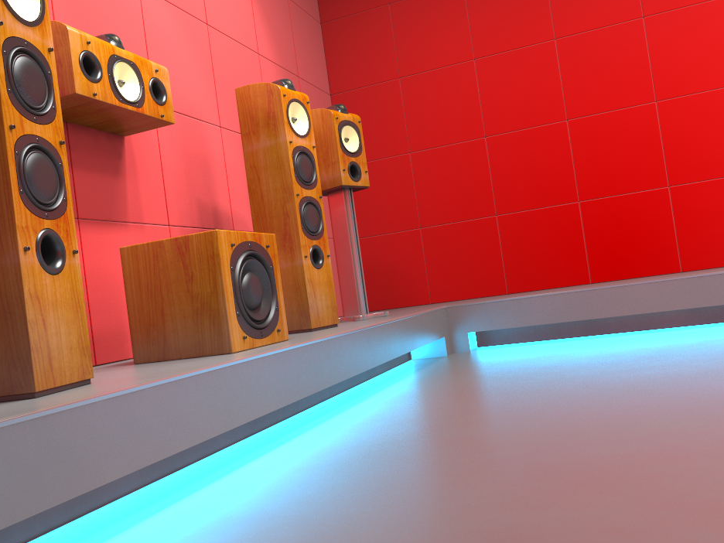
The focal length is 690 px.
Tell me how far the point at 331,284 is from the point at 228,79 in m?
1.26

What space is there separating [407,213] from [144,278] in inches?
105

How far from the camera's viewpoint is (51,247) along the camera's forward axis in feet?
4.91

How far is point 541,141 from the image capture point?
13.8 feet

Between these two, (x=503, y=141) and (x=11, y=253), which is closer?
(x=11, y=253)

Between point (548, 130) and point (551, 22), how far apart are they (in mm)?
655

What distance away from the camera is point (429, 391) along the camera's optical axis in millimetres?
2419

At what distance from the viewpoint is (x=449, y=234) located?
4415mm

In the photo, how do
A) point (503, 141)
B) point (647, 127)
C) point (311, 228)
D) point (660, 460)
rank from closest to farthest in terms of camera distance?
point (660, 460) < point (311, 228) < point (647, 127) < point (503, 141)

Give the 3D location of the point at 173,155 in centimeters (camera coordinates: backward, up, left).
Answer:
(-288, 48, 79)

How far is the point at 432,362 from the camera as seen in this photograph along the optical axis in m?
3.32

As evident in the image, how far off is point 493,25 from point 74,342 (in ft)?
11.7

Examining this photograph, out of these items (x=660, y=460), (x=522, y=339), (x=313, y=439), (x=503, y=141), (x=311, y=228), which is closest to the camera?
(x=660, y=460)

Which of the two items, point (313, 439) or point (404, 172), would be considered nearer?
point (313, 439)

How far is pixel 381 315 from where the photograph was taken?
10.9 ft

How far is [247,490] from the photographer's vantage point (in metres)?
1.41

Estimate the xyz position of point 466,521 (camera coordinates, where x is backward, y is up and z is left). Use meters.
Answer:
(-1.05, -0.38, -0.16)

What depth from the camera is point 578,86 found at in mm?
4124

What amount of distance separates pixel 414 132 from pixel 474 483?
350 centimetres

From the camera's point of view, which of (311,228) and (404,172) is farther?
(404,172)

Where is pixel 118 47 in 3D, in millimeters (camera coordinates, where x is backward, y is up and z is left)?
(-2291, 747, 812)

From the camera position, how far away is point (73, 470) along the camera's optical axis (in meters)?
1.13

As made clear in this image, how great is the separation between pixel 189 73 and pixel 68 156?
3.11ft
